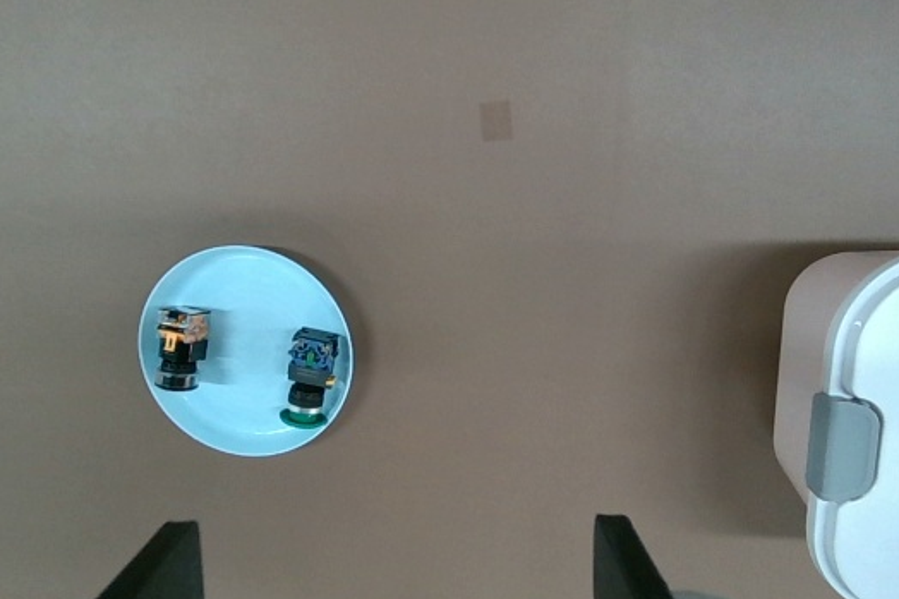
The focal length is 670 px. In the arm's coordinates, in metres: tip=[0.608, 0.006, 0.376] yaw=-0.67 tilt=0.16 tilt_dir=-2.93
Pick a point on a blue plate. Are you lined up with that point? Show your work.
Blue plate: pixel (258, 292)
Spot straight below the gripper: (481, 258)
Gap right in the picture ≈ -0.185 m
Gap up in the picture ≈ -0.028 m
Picture right, in the arm's axes = (cos(yaw), sin(yaw)) = (cos(-0.67), sin(-0.67)) = (0.784, -0.621)
Picture up, in the arm's axes = (-sin(yaw), cos(yaw)) = (0.621, 0.784)
Move = gap right × picture right + gap up × picture up = -0.185 × (0.784, -0.621) + (-0.028) × (0.621, 0.784) = (-0.162, 0.093) m
Target = tip + move = (0.608, 0.006) + (-0.162, 0.093) = (0.446, 0.099) m
Distance to move = √((-0.162)² + 0.093²) = 0.187 m
Lined up (within 0.02 m)? 0.187 ≥ 0.02, so no
